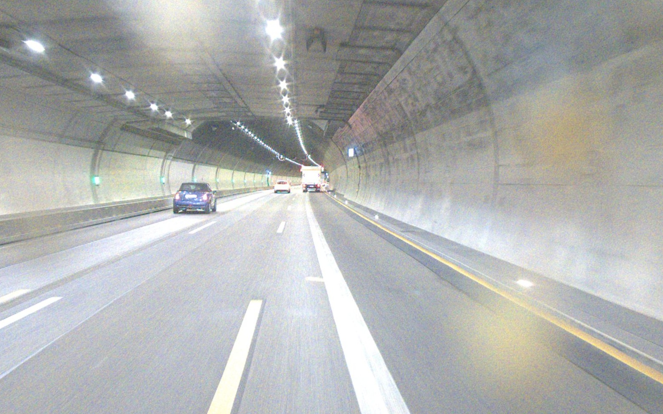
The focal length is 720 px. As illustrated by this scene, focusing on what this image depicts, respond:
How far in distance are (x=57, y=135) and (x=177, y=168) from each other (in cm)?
3735

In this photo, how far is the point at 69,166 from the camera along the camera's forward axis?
1434 inches

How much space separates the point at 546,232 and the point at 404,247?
595 cm

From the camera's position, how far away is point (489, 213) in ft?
51.9

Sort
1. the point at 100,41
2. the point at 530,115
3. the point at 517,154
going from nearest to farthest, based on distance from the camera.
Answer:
1. the point at 530,115
2. the point at 517,154
3. the point at 100,41

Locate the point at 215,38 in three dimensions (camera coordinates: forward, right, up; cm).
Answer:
(1982, -321, 443)

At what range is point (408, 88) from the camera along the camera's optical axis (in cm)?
2242

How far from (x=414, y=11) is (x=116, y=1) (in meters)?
6.53

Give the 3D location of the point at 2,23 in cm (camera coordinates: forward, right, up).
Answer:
(1701, -780, 416)

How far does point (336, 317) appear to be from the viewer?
8.46 m

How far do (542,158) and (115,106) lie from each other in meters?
25.1

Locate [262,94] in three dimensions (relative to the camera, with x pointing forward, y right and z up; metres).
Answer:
(32.43, -3.08, 4.83)

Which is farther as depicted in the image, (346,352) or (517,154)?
(517,154)

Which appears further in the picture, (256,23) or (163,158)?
(163,158)

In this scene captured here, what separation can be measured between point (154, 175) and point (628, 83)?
51.4 metres

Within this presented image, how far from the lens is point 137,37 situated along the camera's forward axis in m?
19.5

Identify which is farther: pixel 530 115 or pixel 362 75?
pixel 362 75

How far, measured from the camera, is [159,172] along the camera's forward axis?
59127 mm

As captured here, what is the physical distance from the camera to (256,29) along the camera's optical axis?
720 inches

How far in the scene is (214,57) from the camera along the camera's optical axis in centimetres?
2303

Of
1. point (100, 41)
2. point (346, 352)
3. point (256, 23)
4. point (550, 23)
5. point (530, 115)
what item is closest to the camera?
point (346, 352)

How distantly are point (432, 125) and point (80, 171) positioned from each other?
23316mm

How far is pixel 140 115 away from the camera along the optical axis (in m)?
39.3
